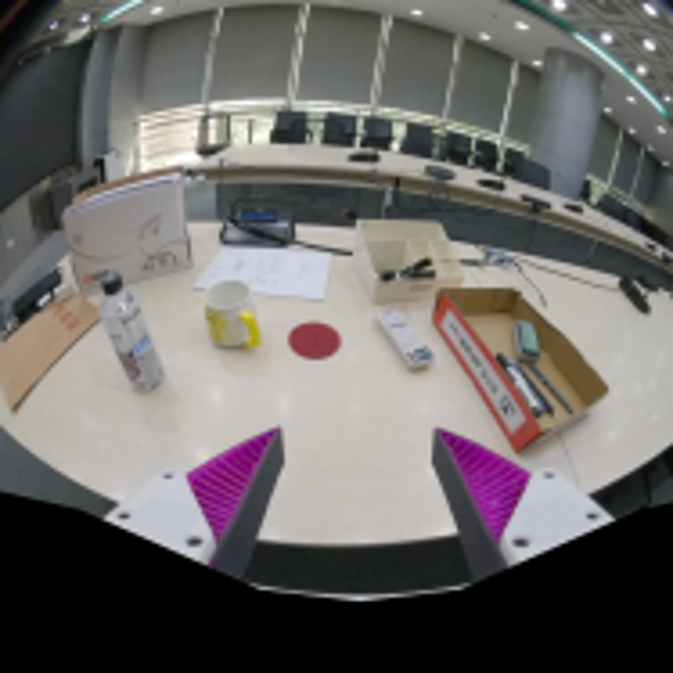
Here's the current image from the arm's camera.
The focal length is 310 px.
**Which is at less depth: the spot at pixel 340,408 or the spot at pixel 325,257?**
The spot at pixel 340,408.

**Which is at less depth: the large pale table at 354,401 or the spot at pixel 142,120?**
The large pale table at 354,401.

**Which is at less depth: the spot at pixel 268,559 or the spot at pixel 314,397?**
The spot at pixel 314,397.

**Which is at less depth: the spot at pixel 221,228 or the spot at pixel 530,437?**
The spot at pixel 530,437.

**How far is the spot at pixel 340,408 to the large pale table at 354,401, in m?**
Approx. 0.026 metres.

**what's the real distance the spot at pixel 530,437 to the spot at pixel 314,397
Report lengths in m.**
Approx. 0.323 metres.

